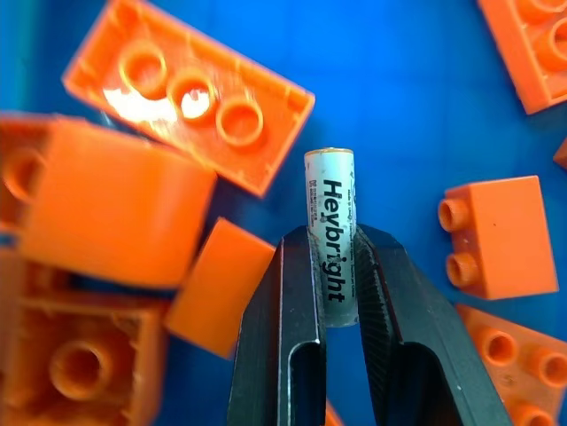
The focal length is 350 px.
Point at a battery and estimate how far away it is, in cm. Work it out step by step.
Location: (330, 166)
Edges: (328, 148), (337, 325)
Apparent size = √((337 - 328)² + (325 - 148)²) = 177 px
Real size ≈ 4.7 cm
Depth = focal length × real size / apparent size = 350 × 4.7 / 177 = 9.3 cm
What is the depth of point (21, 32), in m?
0.095
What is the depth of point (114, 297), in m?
0.091
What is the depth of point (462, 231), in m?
0.107
